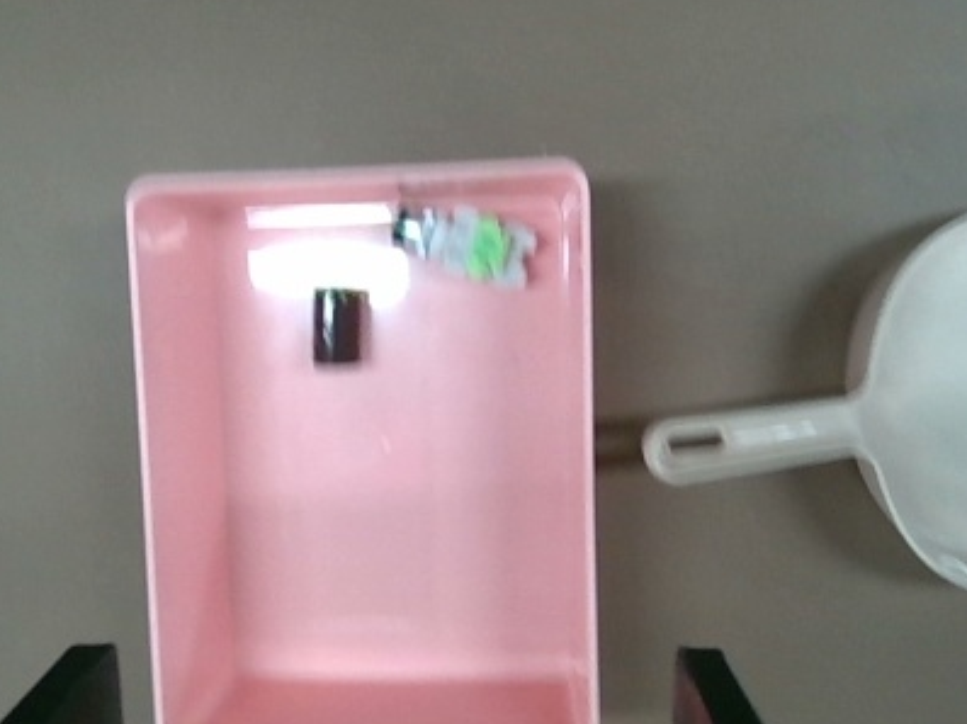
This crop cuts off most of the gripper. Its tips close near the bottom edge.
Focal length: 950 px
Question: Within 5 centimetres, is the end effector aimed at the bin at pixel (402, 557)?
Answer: nope

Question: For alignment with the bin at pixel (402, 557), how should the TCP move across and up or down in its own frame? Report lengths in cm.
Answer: 2.5 centimetres to the left / 10.8 centimetres down

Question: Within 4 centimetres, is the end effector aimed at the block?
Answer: nope

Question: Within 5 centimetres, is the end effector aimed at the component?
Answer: nope

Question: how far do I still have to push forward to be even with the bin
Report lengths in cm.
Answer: 42.4 centimetres

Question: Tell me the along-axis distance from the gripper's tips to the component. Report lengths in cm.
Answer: 41.3 centimetres

